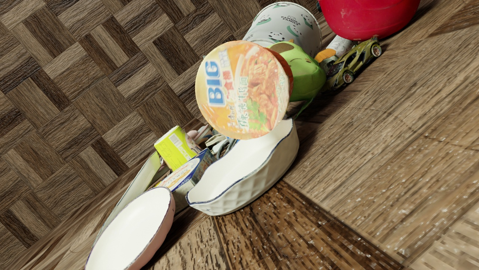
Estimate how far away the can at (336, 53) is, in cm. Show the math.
Endpoints: (352, 40), (323, 69)
Actual size ≈ 9.4 cm
Size in the image = √((352 - 323)² + (69 - 40)²) = 41 px
Focal length ≈ 340 px
Depth = focal length · actual size / size in the image = 340 · 9.4 / 41 = 78.0 cm
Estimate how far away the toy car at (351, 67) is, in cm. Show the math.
Endpoints: (320, 91), (378, 38)
Actual size ≈ 15.1 cm
Size in the image = √((378 - 320)² + (91 - 38)²) = 79 px
Depth = focal length · actual size / size in the image = 340 · 15.1 / 79 = 65.0 cm
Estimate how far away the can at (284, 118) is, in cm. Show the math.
Endpoints: (227, 139), (287, 115)
Actual size ≈ 13.8 cm
Size in the image = √((287 - 227)² + (139 - 115)²) = 65 px
Depth = focal length · actual size / size in the image = 340 · 13.8 / 65 = 72.2 cm
